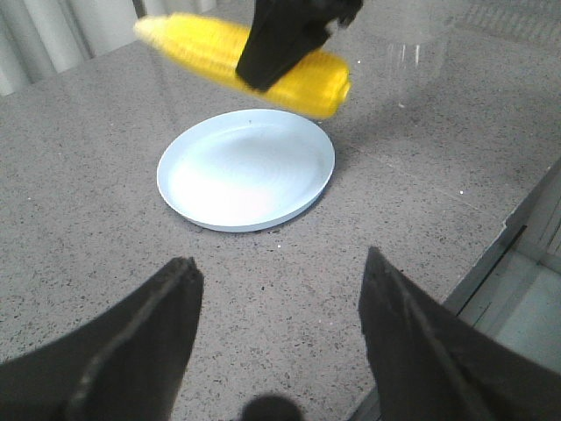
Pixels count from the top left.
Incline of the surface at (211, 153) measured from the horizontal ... 4°
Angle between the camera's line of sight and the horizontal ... 46°
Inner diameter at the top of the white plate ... 17 cm
